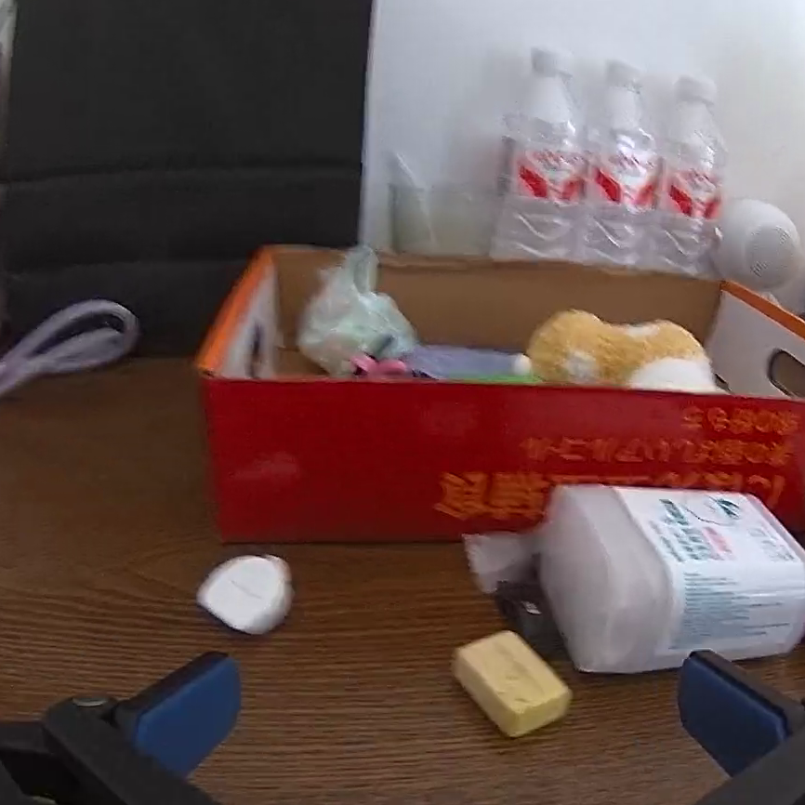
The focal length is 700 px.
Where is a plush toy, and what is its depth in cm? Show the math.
Location: (574, 348)
Edges: (528, 344), (706, 356)
Apparent size = sqrt((706 - 528)^2 + (356 - 344)^2) = 178 px
Real size: about 9.9 cm
Depth = focal length * real size / apparent size = 700 * 9.9 / 178 = 38.9 cm
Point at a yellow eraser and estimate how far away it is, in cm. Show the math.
Location: (502, 675)
Edges: (474, 642), (548, 723)
Apparent size = sqrt((548 - 474)^2 + (723 - 642)^2) = 110 px
Real size: about 3.4 cm
Depth = focal length * real size / apparent size = 700 * 3.4 / 110 = 21.6 cm
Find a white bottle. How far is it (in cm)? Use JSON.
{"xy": [548, 163], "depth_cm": 47.7}
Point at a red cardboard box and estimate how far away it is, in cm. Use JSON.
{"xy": [311, 456], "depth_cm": 24.5}
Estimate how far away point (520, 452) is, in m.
0.26
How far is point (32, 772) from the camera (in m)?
0.07
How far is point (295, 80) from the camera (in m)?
0.37
